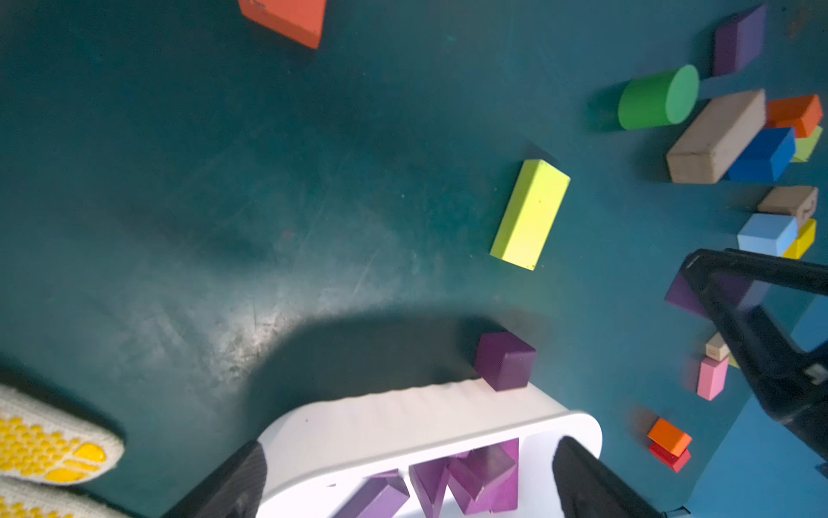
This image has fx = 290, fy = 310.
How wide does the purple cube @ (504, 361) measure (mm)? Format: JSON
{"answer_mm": 40}
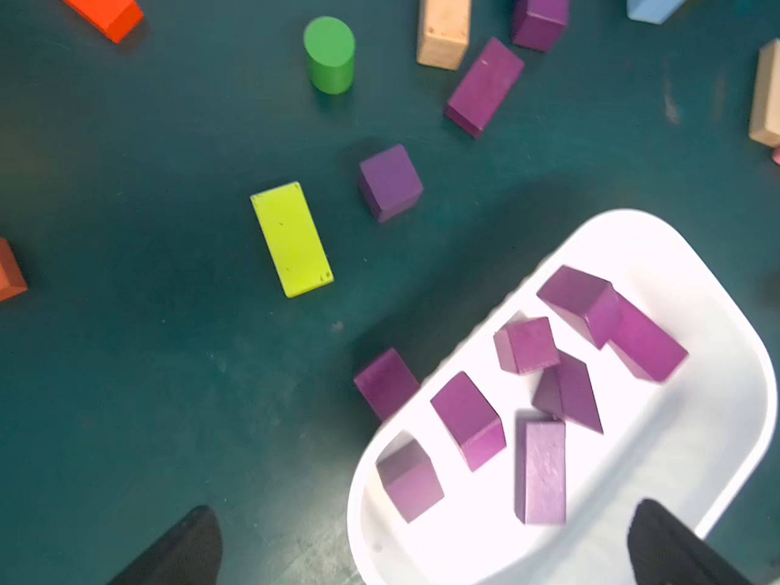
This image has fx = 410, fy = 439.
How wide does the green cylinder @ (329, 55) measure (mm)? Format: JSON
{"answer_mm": 27}
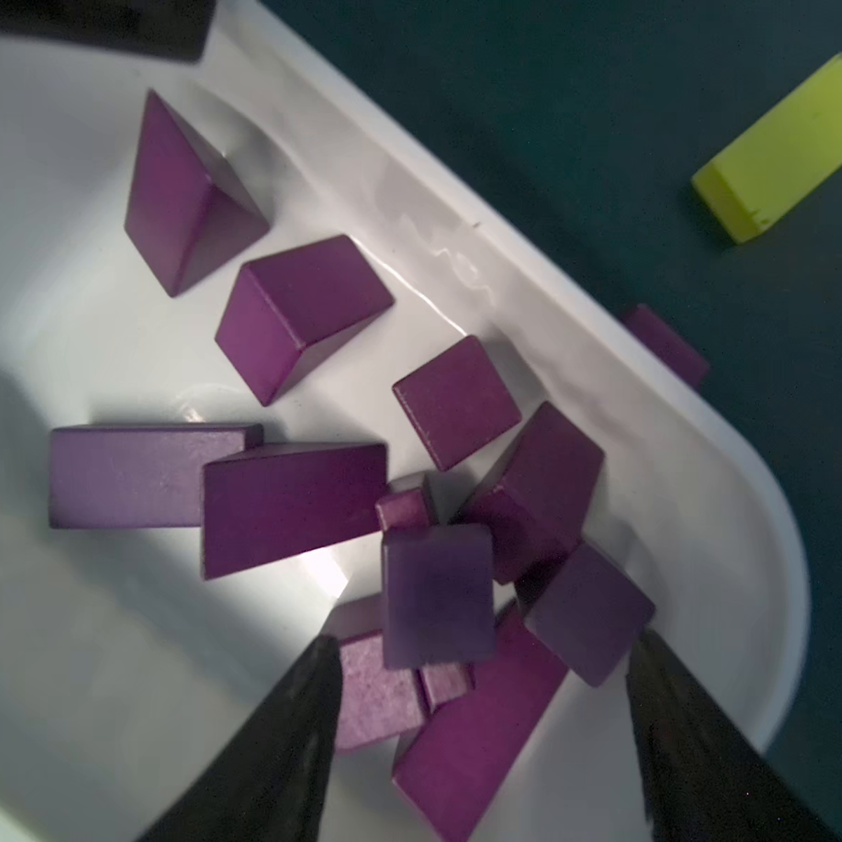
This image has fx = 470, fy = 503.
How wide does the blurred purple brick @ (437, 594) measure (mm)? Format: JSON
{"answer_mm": 30}
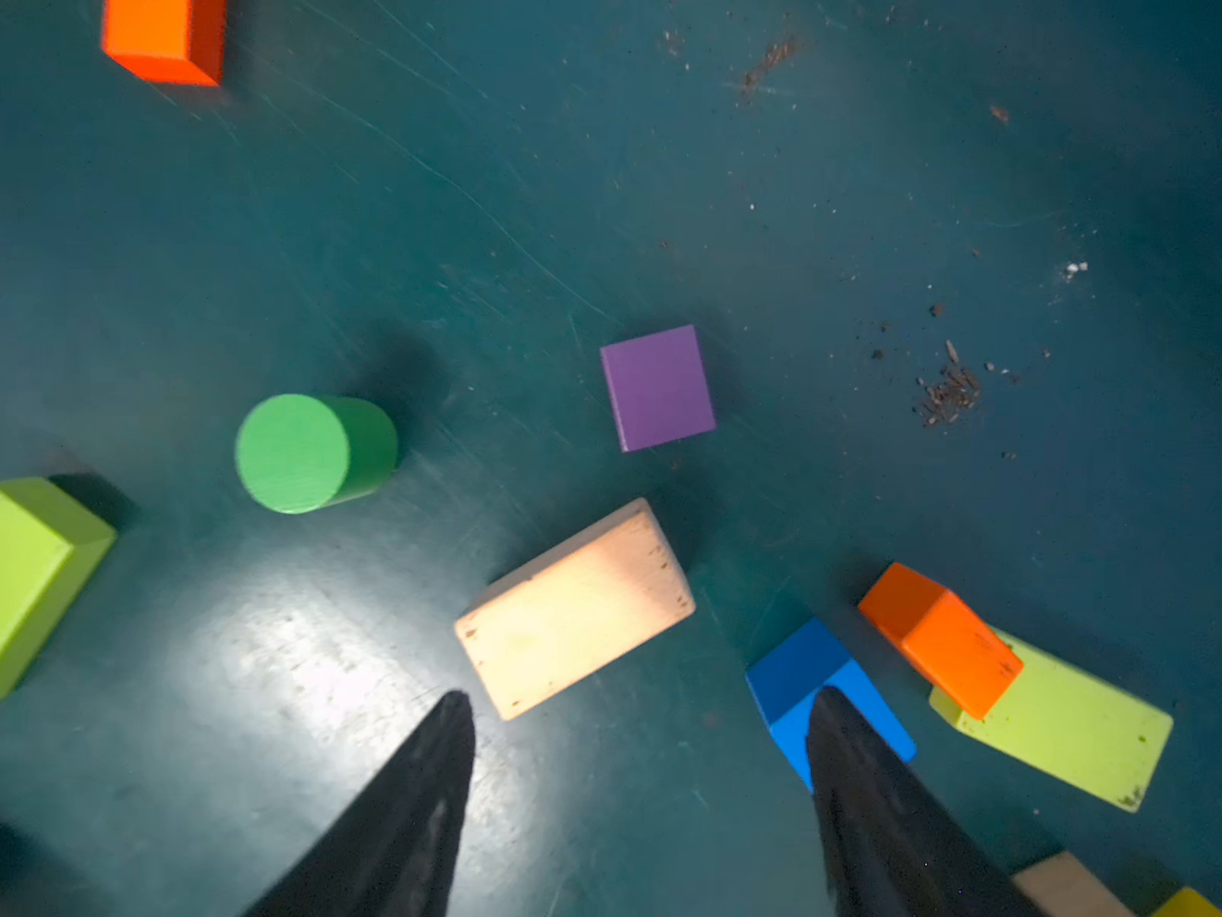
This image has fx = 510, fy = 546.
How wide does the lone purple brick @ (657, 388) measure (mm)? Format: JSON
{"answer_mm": 28}
